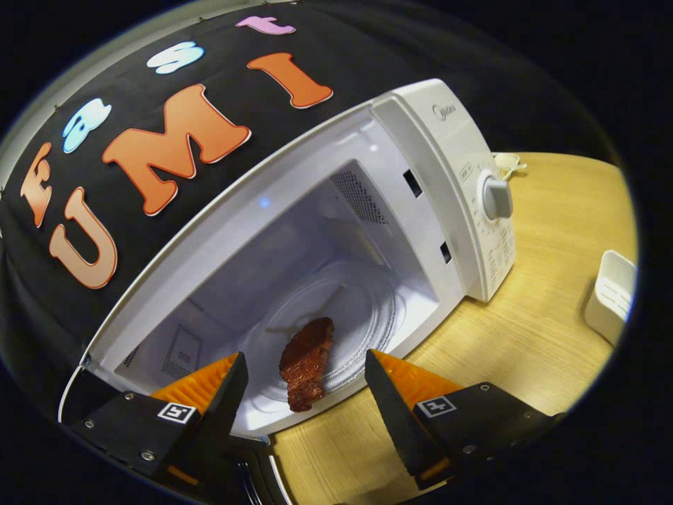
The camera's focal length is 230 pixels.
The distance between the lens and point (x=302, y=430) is 0.201 meters.
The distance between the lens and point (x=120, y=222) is 0.391 meters.
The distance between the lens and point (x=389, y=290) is 0.274 meters.
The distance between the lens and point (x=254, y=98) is 0.448 meters.
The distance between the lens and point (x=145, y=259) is 0.444 meters.
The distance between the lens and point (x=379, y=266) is 0.294 meters.
